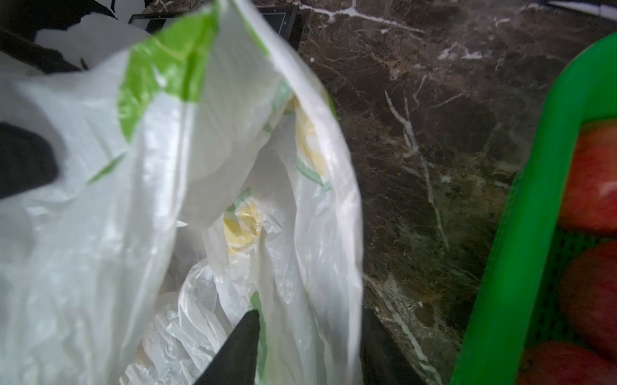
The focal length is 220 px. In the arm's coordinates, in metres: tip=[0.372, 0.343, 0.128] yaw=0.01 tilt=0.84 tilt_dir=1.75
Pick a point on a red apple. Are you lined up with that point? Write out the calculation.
Red apple: at (556, 363)
Going straight down, the gripper lands at: (334, 303)
Offset right in the image ≈ 0.130 m
Offset up in the image ≈ -0.023 m
Image right, in the arm's axes = (cos(yaw), sin(yaw)) = (cos(0.01), sin(0.01)) = (1.000, 0.010)
Image up, in the arm's axes = (-sin(yaw), cos(yaw)) = (-0.010, 1.000)
Move = offset right × image right + offset up × image up = 0.130 × (1.000, 0.010) + (-0.023) × (-0.010, 1.000) = (0.130, -0.022) m
Target = tip + move = (0.372, 0.343) + (0.130, -0.022) = (0.502, 0.321) m
Distance to move = √(0.130² + (-0.022)²) = 0.132 m
Lined up (within 0.02 m)? 0.132 ≥ 0.02, so no
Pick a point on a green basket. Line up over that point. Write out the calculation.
Green basket: at (517, 318)
Going straight down, the gripper lands at: (334, 303)
Offset right in the image ≈ 0.086 m
Offset up in the image ≈ 0.002 m
Image right, in the arm's axes = (cos(yaw), sin(yaw)) = (cos(0.01), sin(0.01)) = (1.000, 0.010)
Image up, in the arm's axes = (-sin(yaw), cos(yaw)) = (-0.010, 1.000)
Move = offset right × image right + offset up × image up = 0.086 × (1.000, 0.010) + 0.002 × (-0.010, 1.000) = (0.086, 0.003) m
Target = tip + move = (0.372, 0.343) + (0.086, 0.003) = (0.458, 0.346) m
Distance to move = √(0.086² + 0.003²) = 0.086 m
Lined up to begin with (within 0.02 m)? 0.086 ≥ 0.02, so no
